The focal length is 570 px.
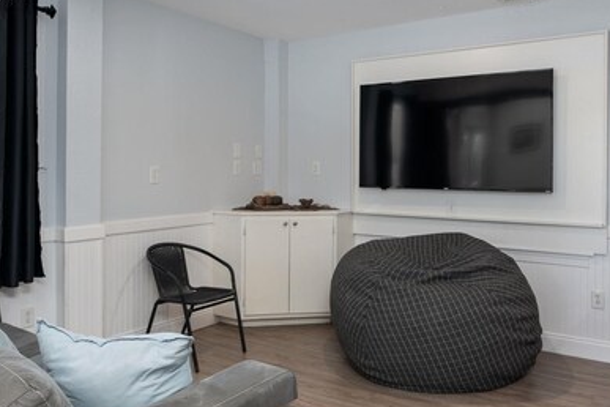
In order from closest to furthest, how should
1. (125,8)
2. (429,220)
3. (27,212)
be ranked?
(27,212), (125,8), (429,220)

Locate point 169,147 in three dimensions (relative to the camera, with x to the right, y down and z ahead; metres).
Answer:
(-1.04, -0.43, 4.30)

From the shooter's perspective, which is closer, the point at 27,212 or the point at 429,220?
the point at 27,212

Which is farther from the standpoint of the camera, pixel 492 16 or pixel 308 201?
pixel 308 201

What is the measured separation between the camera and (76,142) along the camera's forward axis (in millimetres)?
3445

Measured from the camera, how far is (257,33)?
16.3 feet

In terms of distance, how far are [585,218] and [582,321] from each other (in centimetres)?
70

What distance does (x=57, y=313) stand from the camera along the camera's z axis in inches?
137

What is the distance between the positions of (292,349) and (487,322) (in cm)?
145

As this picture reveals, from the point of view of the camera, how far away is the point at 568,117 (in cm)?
392

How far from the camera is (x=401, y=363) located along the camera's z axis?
334 centimetres

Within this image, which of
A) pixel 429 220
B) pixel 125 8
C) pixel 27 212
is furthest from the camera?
pixel 429 220

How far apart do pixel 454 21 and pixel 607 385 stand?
2.71 meters

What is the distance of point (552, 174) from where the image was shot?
3978 mm

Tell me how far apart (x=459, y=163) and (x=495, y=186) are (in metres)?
0.32

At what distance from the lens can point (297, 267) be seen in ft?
15.3

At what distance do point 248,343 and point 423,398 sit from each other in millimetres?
1466

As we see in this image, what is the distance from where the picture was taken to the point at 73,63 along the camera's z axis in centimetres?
339

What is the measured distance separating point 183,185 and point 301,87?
152 cm

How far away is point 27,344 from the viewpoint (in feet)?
8.54

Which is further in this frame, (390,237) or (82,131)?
(390,237)

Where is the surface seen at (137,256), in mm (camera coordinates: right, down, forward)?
(-1190, 369, 4073)

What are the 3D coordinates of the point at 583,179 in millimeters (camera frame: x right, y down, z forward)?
(1915, -174, 3896)
